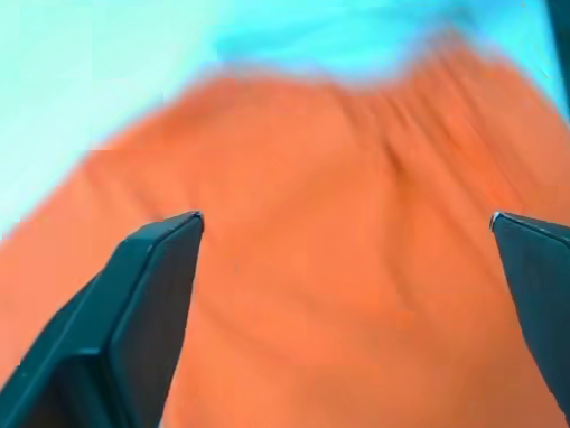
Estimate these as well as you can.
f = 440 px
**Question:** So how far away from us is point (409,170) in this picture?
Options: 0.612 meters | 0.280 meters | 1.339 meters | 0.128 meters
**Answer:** 0.280 meters

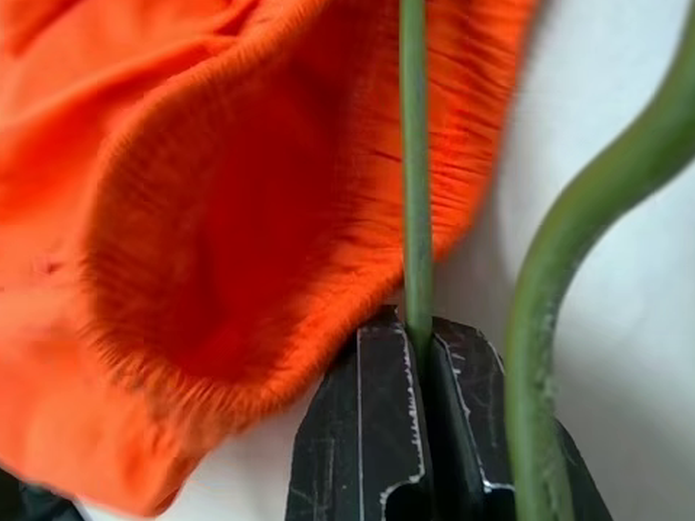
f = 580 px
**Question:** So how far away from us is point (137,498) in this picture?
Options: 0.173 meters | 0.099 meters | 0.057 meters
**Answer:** 0.099 meters

